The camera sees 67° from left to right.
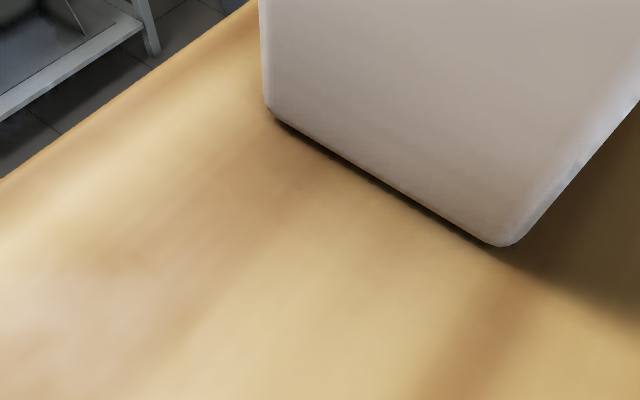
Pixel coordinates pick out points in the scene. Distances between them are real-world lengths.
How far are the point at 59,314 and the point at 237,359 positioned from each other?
0.118 ft

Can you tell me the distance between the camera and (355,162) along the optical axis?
0.370 ft

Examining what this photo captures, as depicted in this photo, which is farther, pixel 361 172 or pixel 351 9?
pixel 361 172

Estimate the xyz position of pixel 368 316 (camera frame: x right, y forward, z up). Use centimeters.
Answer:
(1.0, 9.7, -2.3)

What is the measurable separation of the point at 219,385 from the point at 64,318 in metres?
0.033

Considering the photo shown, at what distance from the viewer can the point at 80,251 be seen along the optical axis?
4.00 inches

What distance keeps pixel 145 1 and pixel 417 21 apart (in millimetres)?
1325

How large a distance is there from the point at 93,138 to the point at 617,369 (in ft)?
0.409

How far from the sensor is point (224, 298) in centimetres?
9.8

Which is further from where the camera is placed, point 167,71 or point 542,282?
point 167,71

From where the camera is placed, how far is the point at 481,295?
10.1 centimetres

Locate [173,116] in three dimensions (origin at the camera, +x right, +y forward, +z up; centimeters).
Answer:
(-3.7, 12.3, 2.1)

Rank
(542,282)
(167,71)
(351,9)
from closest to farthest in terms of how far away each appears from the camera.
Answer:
(351,9), (542,282), (167,71)

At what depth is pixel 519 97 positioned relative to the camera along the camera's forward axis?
0.244ft

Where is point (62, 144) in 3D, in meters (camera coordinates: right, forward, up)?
(-0.062, 0.116, 0.013)

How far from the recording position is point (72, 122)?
48.18 inches

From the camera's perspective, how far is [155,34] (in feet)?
4.311

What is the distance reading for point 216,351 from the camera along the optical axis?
0.092 meters

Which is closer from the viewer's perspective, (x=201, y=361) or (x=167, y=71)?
(x=201, y=361)

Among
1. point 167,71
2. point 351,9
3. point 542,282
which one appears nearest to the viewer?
point 351,9

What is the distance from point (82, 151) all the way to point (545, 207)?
102mm

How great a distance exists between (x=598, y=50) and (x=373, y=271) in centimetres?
5.8

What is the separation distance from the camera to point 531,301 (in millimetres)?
101
